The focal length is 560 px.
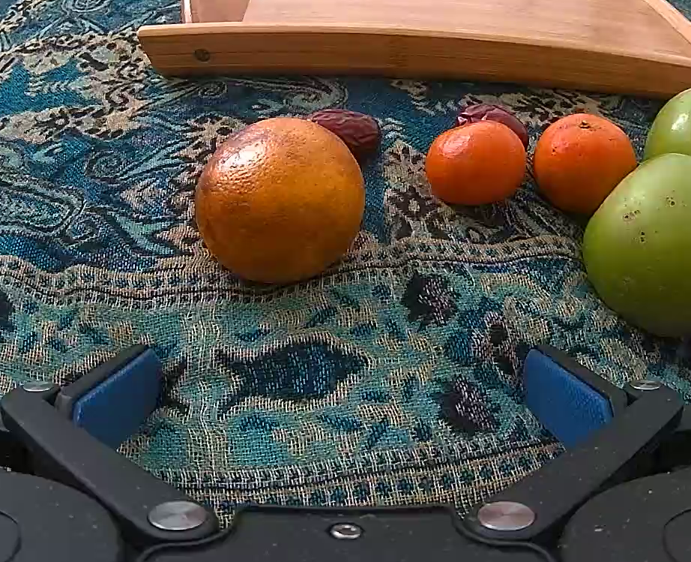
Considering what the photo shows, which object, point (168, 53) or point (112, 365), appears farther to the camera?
point (168, 53)

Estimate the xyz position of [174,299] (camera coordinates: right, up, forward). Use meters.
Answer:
(-0.052, -0.006, 0.165)

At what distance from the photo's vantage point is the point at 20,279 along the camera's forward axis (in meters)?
0.158

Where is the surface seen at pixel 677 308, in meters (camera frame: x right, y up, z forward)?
(0.099, -0.011, 0.147)

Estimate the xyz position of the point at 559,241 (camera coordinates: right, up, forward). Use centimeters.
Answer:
(7.5, 1.3, 18.6)

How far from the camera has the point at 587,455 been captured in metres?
0.074

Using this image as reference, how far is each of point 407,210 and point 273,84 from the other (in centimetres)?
10.8

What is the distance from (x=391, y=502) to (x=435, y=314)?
0.194 ft

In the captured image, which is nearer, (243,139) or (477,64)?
(243,139)

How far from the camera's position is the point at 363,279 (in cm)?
17.2

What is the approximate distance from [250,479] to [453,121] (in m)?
0.174

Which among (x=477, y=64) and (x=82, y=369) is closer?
(x=82, y=369)

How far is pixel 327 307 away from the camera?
0.545ft

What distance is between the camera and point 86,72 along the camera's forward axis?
0.254m

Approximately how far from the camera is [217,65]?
249mm

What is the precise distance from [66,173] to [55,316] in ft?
0.246

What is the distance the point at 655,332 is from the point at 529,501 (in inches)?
4.75

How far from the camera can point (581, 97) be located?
258 millimetres

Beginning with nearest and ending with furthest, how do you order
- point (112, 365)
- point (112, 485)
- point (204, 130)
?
point (112, 485)
point (112, 365)
point (204, 130)

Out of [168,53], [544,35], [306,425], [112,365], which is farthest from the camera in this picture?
[544,35]

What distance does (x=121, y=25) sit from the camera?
0.952 ft

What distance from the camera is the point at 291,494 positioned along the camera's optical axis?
12.8 cm

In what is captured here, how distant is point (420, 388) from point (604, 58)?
7.87 inches
